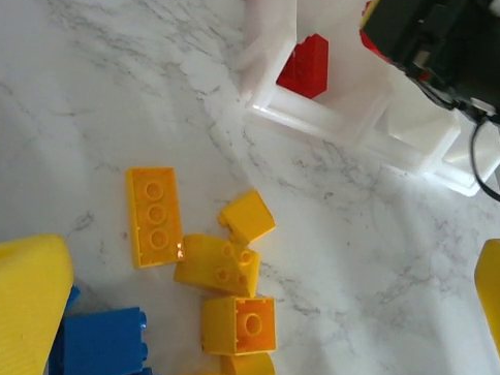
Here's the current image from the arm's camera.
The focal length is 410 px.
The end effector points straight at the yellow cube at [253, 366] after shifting 1.3 centimetres to the left and 19.4 centimetres down.
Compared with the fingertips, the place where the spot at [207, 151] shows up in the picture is higher.
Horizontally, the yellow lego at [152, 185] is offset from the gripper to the left.
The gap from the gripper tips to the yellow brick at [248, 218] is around 20.6 centimetres.
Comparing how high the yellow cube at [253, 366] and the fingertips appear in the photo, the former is lower.
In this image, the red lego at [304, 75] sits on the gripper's right.
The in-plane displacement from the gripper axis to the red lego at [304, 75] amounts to 2.8 centimetres to the right and 7.6 centimetres down.
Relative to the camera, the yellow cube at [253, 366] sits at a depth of 26.6 centimetres.
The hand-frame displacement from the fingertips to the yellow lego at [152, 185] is 8.2 centimetres to the left, 9.3 centimetres down and 14.9 centimetres forward.
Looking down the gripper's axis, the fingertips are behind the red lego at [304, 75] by 30.7 centimetres.
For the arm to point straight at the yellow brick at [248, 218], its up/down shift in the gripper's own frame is 12.9 centimetres down.
